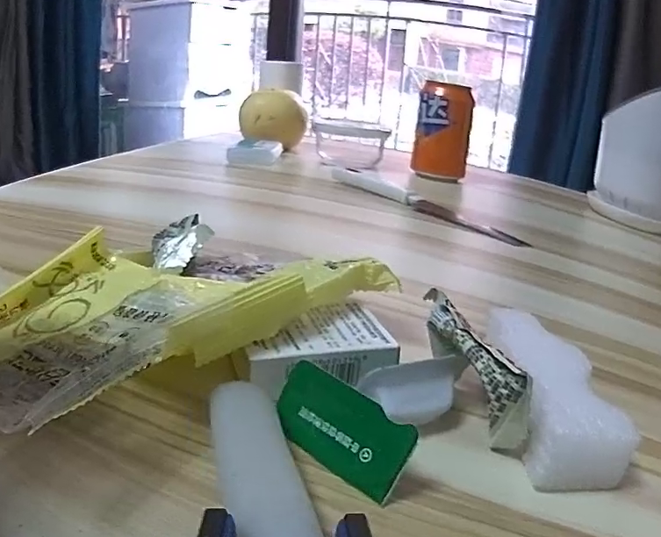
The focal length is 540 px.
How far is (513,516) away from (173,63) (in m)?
2.245

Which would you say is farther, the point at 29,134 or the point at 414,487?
the point at 29,134

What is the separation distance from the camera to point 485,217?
1.514 feet

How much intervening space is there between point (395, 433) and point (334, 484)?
23 millimetres

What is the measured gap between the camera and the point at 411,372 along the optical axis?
171mm

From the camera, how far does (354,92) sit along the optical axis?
2.944 m

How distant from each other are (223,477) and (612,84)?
4.164ft

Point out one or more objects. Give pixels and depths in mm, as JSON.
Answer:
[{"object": "white foam stick", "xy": [275, 482], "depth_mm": 125}, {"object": "white box", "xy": [336, 332], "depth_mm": 188}, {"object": "yellow wrapper", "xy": [99, 315], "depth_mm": 187}, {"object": "crumpled foil wrapper", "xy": [485, 368], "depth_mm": 162}, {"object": "white foam block", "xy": [569, 403], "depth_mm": 156}, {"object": "green card", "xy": [345, 429], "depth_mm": 148}]

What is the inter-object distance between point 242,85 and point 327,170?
2.079m

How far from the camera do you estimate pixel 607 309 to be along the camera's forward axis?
0.301 meters

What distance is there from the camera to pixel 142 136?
222.2 centimetres

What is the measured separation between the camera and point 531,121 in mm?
1254

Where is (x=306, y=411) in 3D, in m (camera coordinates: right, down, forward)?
(-0.007, 0.042, 0.156)

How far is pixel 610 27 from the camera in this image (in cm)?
104.2

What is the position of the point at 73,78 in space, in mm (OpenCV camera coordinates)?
(-915, -751, 1769)

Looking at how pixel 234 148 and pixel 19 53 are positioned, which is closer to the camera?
pixel 234 148

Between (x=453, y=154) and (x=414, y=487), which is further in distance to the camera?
(x=453, y=154)

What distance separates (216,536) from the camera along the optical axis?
96mm
